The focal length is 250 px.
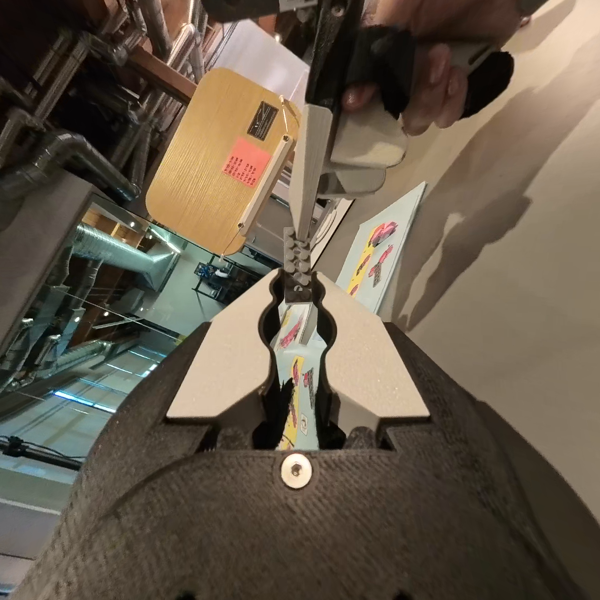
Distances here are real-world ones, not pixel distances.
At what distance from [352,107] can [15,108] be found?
3150mm

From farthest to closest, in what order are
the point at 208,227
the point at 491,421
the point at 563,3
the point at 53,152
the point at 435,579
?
the point at 53,152 → the point at 208,227 → the point at 563,3 → the point at 491,421 → the point at 435,579

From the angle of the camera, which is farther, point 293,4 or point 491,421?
point 293,4

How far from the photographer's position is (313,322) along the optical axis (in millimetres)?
366

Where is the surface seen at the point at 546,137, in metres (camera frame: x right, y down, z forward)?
(0.152, -0.100, 0.155)

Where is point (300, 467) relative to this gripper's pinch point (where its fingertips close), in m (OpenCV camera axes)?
(0.000, 0.050, -0.100)

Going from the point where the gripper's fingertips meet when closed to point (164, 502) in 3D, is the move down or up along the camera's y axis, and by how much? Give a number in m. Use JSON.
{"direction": "down", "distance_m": 0.052}

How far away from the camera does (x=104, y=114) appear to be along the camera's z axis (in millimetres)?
2932

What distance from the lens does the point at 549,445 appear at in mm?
91

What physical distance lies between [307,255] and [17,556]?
3908 mm

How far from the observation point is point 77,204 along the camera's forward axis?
2.362 m

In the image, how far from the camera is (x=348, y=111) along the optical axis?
131 millimetres

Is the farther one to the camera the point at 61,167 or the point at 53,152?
the point at 61,167

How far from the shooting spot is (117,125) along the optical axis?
3.110m

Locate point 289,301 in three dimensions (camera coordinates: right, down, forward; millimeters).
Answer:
(-6, 1, 147)

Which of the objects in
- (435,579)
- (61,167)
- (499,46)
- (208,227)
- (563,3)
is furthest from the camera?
(61,167)

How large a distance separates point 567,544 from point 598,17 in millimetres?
293

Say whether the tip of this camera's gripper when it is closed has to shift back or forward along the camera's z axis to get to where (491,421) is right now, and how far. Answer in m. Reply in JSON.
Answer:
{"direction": "back", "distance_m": 0.042}

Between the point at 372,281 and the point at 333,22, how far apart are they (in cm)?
19.5

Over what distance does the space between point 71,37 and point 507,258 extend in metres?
3.652

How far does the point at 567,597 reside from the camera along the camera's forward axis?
3.9cm

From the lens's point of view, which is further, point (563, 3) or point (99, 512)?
point (563, 3)

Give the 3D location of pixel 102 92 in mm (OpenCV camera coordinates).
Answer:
(-2020, -2132, 2581)

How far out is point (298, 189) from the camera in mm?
139

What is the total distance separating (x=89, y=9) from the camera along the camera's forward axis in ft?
6.823

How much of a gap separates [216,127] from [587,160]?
1.896 feet

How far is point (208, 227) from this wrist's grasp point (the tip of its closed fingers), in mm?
445
